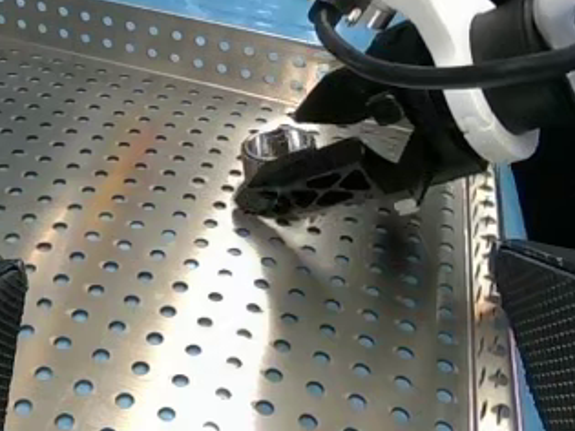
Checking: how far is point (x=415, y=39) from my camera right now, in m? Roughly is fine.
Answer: approximately 0.28 metres
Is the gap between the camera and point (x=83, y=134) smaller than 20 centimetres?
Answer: nope
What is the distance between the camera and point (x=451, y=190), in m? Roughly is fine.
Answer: approximately 0.37 metres
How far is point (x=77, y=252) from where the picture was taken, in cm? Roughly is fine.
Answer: approximately 29 centimetres
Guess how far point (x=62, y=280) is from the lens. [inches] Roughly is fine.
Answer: approximately 11 inches
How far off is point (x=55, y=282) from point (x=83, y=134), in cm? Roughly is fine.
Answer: approximately 10 centimetres
